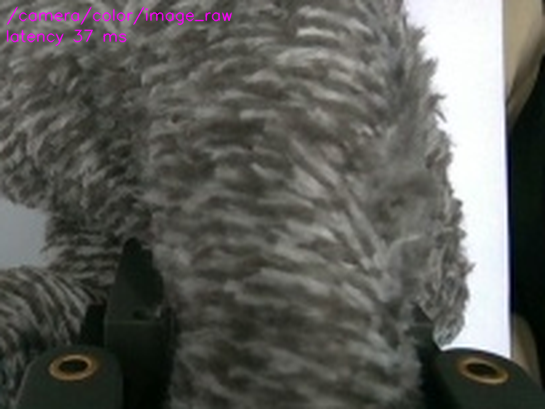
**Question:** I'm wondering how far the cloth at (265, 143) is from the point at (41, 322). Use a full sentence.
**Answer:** The distance of the point at (41, 322) from the cloth at (265, 143) is about 51 mm.

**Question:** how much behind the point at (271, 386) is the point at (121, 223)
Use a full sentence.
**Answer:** The offset in depth of the point at (121, 223) relative to the point at (271, 386) is 28 mm.

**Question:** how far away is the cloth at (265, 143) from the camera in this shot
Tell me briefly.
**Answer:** The cloth at (265, 143) sits 71 mm from the camera.

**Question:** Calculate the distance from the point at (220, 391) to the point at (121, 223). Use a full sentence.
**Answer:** The straight-line distance between the point at (220, 391) and the point at (121, 223) is 38 mm.

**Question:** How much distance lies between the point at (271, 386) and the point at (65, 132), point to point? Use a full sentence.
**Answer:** Between the point at (271, 386) and the point at (65, 132), the distance is 50 mm.

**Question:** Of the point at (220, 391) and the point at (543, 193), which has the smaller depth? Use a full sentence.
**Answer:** Measured from the camera, the closer of the point at (220, 391) and the point at (543, 193) is the point at (220, 391).

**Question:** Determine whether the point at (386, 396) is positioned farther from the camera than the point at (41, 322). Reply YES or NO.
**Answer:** NO

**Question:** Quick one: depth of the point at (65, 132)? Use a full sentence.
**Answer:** Seen from the camera, the point at (65, 132) lies at a depth of 87 mm.

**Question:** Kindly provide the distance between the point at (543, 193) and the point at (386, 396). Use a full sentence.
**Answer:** The straight-line distance between the point at (543, 193) and the point at (386, 396) is 256 mm.

